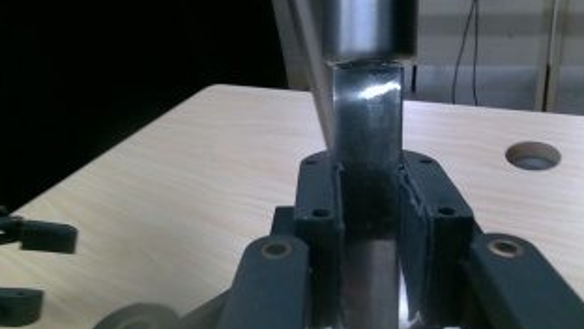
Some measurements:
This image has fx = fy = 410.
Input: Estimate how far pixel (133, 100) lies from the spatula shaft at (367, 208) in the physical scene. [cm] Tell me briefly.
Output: 146.8 cm
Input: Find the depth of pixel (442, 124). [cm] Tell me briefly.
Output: Close to 46.8 cm.
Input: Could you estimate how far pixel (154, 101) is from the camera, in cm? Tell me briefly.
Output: Pixel (154, 101) sits about 150.9 cm away.
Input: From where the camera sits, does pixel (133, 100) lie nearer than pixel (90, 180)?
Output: Nope.
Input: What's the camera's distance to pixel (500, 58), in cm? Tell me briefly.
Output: Maybe 140.3 cm.
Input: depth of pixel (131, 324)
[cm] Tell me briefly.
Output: It's about 6.0 cm away.
